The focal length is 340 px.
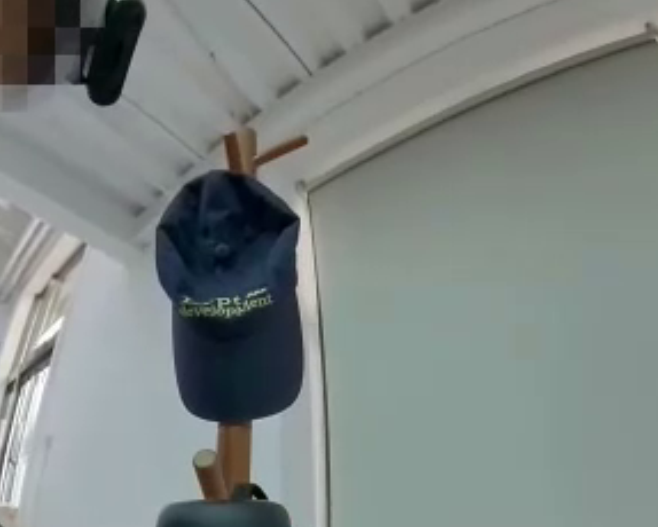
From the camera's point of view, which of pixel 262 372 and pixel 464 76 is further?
pixel 464 76

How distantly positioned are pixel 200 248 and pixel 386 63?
1.545 m

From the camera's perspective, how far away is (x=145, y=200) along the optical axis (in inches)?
86.85

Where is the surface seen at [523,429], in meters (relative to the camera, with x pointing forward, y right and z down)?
(0.840, 0.535, 0.394)

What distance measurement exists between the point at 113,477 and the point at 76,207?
164.3cm

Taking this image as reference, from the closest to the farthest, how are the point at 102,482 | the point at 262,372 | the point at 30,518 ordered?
the point at 262,372 < the point at 102,482 < the point at 30,518

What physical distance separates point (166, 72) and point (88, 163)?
0.803 m

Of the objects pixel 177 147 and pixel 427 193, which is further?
pixel 177 147

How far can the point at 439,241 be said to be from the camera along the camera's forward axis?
1302 mm

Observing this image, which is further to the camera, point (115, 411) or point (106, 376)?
point (106, 376)

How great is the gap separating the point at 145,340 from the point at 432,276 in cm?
140.6

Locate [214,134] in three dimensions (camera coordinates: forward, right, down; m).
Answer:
(1.946, -0.609, -0.763)

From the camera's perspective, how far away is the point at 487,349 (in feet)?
3.321

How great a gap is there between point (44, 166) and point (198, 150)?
958 millimetres

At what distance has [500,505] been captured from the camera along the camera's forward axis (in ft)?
2.464

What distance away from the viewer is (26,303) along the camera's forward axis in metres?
4.681

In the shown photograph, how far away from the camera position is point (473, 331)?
1065 millimetres

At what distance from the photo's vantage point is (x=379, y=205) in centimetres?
155.0

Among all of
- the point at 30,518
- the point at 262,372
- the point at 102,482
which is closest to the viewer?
the point at 262,372

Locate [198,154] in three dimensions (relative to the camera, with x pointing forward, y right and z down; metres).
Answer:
(2.014, -0.735, -0.678)

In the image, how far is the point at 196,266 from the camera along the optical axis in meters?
0.366

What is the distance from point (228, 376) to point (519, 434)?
88.0 centimetres

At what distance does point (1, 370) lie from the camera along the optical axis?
3958 mm
